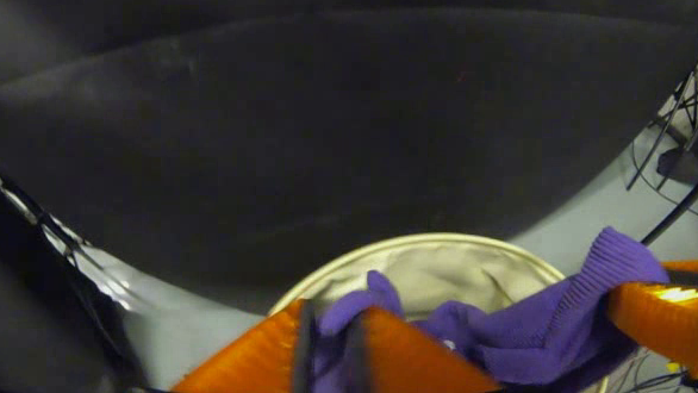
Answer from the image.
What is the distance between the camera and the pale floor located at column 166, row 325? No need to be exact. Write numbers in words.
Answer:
Seventy-one centimetres
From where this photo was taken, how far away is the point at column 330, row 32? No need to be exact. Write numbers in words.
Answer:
Thirty-three centimetres
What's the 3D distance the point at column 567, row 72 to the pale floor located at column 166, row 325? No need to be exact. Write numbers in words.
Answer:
Eighty-eight centimetres
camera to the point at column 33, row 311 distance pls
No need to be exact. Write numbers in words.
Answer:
Thirty-four centimetres
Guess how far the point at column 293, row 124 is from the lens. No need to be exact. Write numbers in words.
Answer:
Forty-one centimetres
